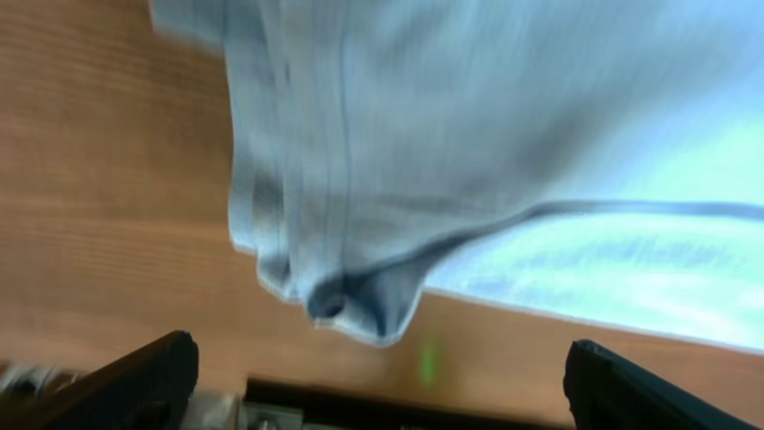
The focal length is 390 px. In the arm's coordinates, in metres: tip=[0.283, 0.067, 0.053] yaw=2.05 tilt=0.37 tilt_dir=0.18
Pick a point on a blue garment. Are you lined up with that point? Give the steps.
Blue garment: pixel (449, 121)
Spot straight below the gripper: (402, 180)
Error right in the image ≈ 0.013 m
Error up in the image ≈ 0.026 m
Image right, in the arm's axes = (cos(yaw), sin(yaw)) = (cos(2.05), sin(2.05)) = (-0.461, 0.887)
Image up, in the arm's axes = (-sin(yaw), cos(yaw)) = (-0.887, -0.461)
Move = error right × image right + error up × image up = 0.013 × (-0.461, 0.887) + 0.026 × (-0.887, -0.461) = (-0.029, 0.000) m
Target = tip + move = (0.283, 0.067) + (-0.029, 0.000) = (0.254, 0.067) m
Distance to move = √((-0.029)² + 0.000²) = 0.029 m
Lined up (within 0.02 m)? 0.029 ≥ 0.02, so no
